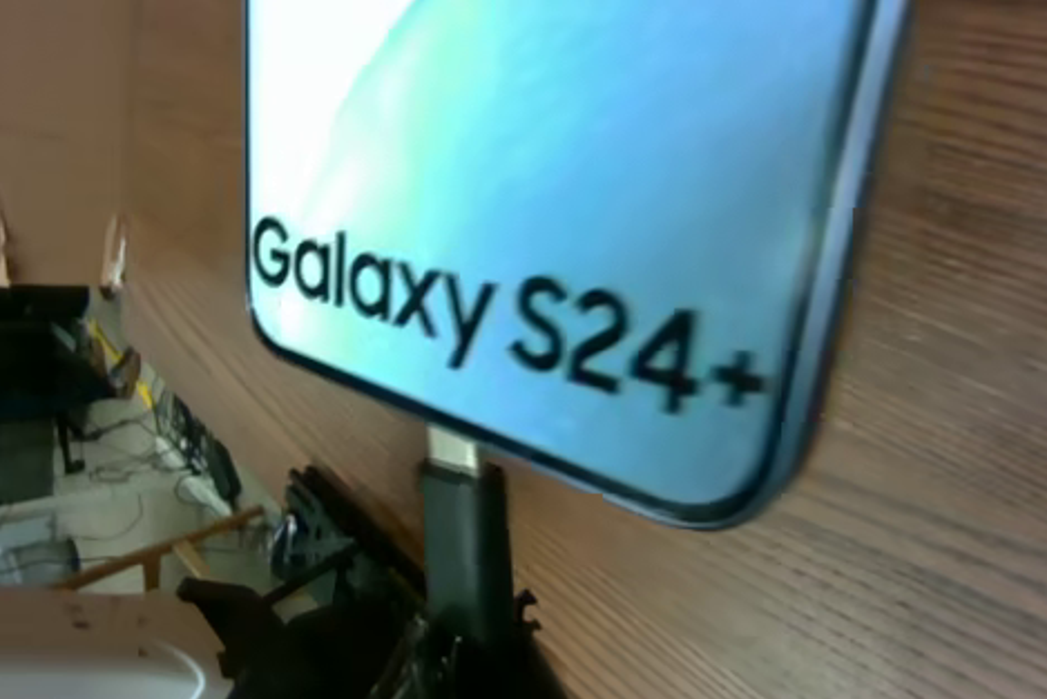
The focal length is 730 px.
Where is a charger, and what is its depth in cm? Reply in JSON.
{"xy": [458, 519], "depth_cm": 8.6}
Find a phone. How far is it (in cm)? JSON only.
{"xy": [541, 195], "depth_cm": 6.6}
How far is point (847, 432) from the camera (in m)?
0.277
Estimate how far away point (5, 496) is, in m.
3.088
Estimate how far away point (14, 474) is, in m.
3.095
